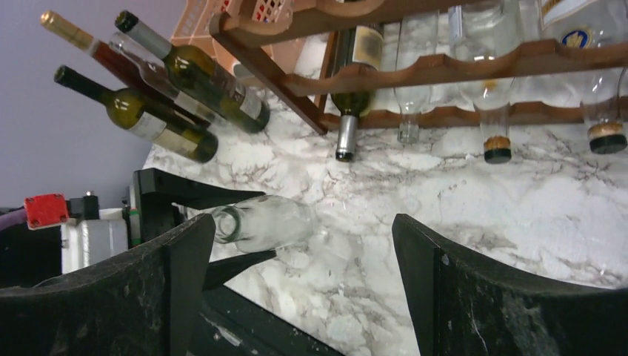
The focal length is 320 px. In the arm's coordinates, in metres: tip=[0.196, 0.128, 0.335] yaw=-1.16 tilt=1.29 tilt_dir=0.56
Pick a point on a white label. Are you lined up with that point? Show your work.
White label: at (454, 14)
Going straight down, the gripper lands at: (430, 276)
Gap right in the image ~ 0.090 m
Gap up in the image ~ 0.331 m
Image right, in the arm's axes = (cos(yaw), sin(yaw)) = (cos(-1.16), sin(-1.16)) = (0.399, -0.917)
Image up, in the arm's axes = (-sin(yaw), cos(yaw)) = (0.917, 0.399)
Move = gap right * image right + gap up * image up = 0.090 * (0.399, -0.917) + 0.331 * (0.917, 0.399) = (0.339, 0.050) m
New position = tip + move = (0.196, 0.128) + (0.339, 0.050) = (0.535, 0.178) m
Distance to move = sqrt(0.339**2 + 0.050**2) = 0.343 m
Lined up (within 0.02 m)? 0.343 >= 0.02, so no
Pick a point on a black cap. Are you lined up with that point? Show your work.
Black cap: at (498, 156)
Going straight down, the gripper lands at: (430, 276)
Gap right in the image ~ 0.102 m
Gap up in the image ~ 0.124 m
Image right, in the arm's axes = (cos(yaw), sin(yaw)) = (cos(-1.16), sin(-1.16)) = (0.399, -0.917)
Image up, in the arm's axes = (-sin(yaw), cos(yaw)) = (0.917, 0.399)
Move = gap right * image right + gap up * image up = 0.102 * (0.399, -0.917) + 0.124 * (0.917, 0.399) = (0.154, -0.044) m
New position = tip + move = (0.196, 0.128) + (0.154, -0.044) = (0.350, 0.084) m
Distance to move = sqrt(0.154**2 + (-0.044)**2) = 0.160 m
Lined up (within 0.02 m)? 0.160 >= 0.02, so no
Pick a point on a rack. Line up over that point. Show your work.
Rack: at (539, 57)
Going straight down, the gripper lands at: (430, 276)
Gap right in the image ~ 0.148 m
Gap up in the image ~ 0.178 m
Image right, in the arm's axes = (cos(yaw), sin(yaw)) = (cos(-1.16), sin(-1.16)) = (0.399, -0.917)
Image up, in the arm's axes = (-sin(yaw), cos(yaw)) = (0.917, 0.399)
Move = gap right * image right + gap up * image up = 0.148 * (0.399, -0.917) + 0.178 * (0.917, 0.399) = (0.222, -0.065) m
New position = tip + move = (0.196, 0.128) + (0.222, -0.065) = (0.418, 0.063) m
Distance to move = sqrt(0.222**2 + (-0.065)**2) = 0.231 m
Lined up to begin with (within 0.02 m)? 0.231 >= 0.02, so no
